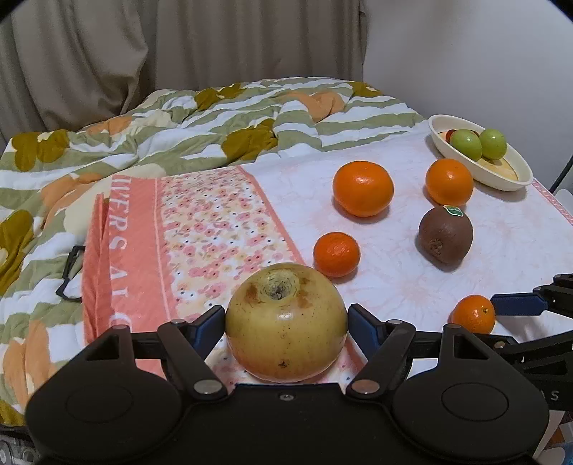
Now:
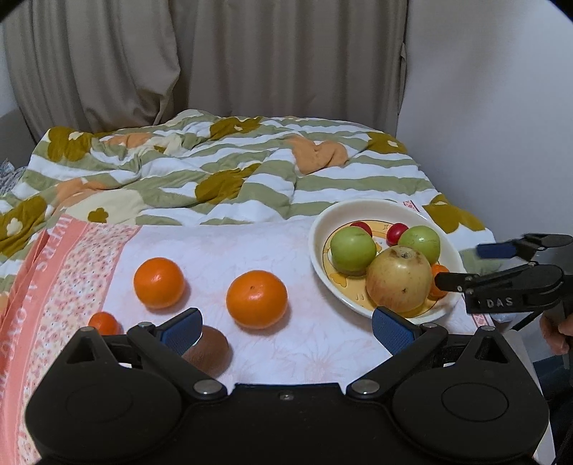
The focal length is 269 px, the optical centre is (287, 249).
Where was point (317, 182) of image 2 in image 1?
[331, 127]
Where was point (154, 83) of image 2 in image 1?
[121, 67]
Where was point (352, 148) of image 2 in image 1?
[344, 95]
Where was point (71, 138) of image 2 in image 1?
[40, 139]
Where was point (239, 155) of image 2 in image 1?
[245, 114]
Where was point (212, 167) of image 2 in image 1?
[222, 130]
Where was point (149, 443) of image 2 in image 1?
on the gripper
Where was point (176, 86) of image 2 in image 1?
[143, 67]
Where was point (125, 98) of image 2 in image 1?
[87, 90]
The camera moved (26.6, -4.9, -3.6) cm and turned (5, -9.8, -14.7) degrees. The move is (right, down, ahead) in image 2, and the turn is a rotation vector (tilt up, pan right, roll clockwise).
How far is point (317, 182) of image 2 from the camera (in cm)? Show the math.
Same point in image 1: (331, 127)
Lens distortion: too large to triangulate
Depth by eye ≈ 80.3 cm
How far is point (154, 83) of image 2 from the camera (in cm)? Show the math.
Same point in image 1: (121, 67)
Lens distortion: too large to triangulate
Depth by eye ≈ 93.8 cm
